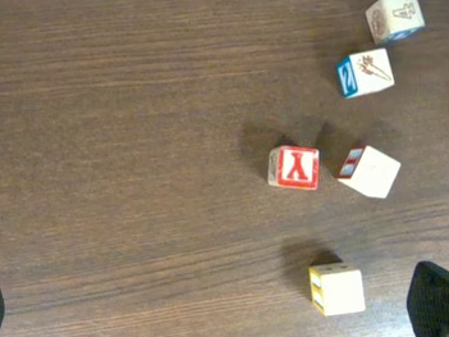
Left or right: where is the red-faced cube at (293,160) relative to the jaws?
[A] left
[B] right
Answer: B
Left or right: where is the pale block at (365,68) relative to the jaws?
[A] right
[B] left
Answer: A
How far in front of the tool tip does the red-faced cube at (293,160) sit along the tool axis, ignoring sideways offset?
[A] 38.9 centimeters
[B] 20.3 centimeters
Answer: B
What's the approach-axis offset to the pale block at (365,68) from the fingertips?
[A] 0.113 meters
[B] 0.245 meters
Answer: B
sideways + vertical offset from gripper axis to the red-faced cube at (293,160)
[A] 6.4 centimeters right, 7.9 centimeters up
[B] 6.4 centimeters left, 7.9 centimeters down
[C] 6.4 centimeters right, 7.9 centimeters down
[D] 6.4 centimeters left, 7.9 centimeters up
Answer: C
